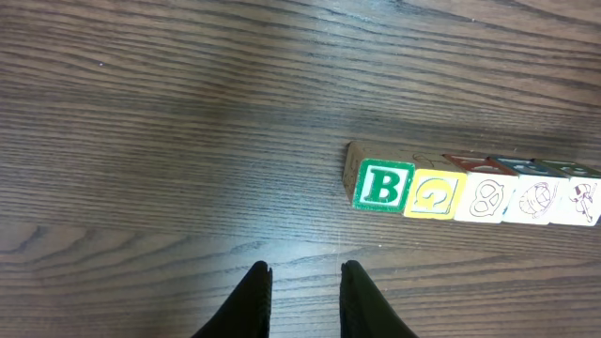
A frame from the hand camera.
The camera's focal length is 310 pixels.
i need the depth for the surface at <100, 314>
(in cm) approximately 22.6 cm
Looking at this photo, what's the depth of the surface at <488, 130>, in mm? approximately 186 mm
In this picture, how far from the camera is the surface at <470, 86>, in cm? approximately 17.6 cm
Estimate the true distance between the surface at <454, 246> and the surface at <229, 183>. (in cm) approximately 16.3 cm
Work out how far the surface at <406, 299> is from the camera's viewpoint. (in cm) approximately 23.5 cm
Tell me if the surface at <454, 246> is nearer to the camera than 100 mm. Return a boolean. false
